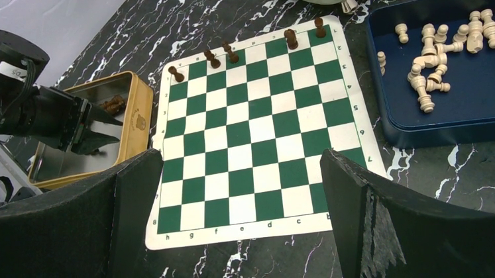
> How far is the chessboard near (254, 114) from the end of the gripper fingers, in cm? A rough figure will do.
The gap is 29 cm.
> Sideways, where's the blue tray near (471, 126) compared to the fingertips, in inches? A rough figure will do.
Looks like 9 in to the right.
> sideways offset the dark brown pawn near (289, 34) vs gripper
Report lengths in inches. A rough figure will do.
Should be 3 in to the right.
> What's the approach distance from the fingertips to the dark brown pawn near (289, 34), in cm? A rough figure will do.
Still 31 cm.
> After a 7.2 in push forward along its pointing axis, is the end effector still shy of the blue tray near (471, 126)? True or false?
False.
